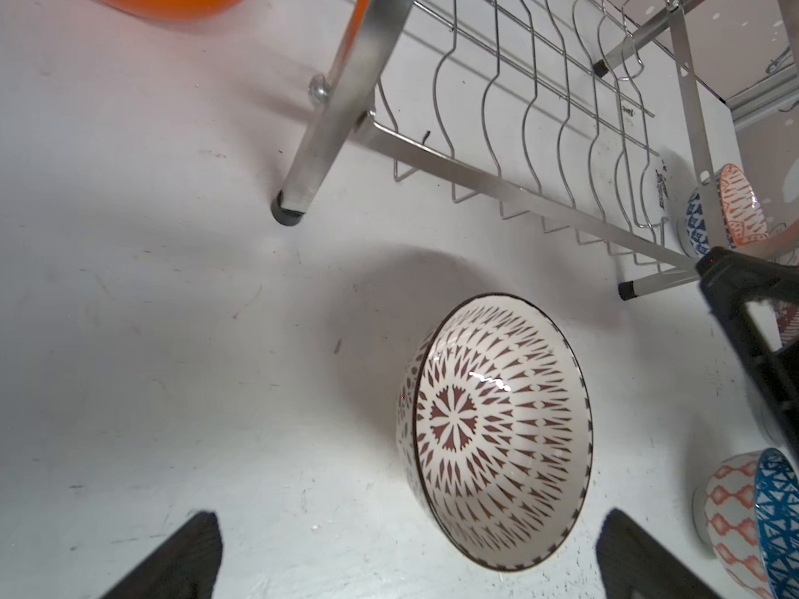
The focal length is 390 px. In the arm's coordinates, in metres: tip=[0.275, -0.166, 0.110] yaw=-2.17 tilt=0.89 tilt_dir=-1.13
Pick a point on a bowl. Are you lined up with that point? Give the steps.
Bowl: at (499, 430)
Where the gripper would land if it went straight down: (285, 480)
Gap right in the picture ≈ 0.118 m
Gap up in the picture ≈ 0.019 m
Picture right, in the arm's axes = (cos(yaw), sin(yaw)) = (cos(-2.17), sin(-2.17)) = (-0.564, -0.826)
Picture up, in the arm's axes = (-sin(yaw), cos(yaw)) = (0.826, -0.564)
Move = gap right * picture right + gap up * picture up = 0.118 * (-0.564, -0.826) + 0.019 * (0.826, -0.564) = (-0.051, -0.108) m
New position = tip + move = (0.275, -0.166) + (-0.051, -0.108) = (0.224, -0.274) m
Length of the move = sqrt((-0.051)^2 + (-0.108)^2) = 0.119 m
Lined up (within 0.02 m)? 0.119 >= 0.02, so no
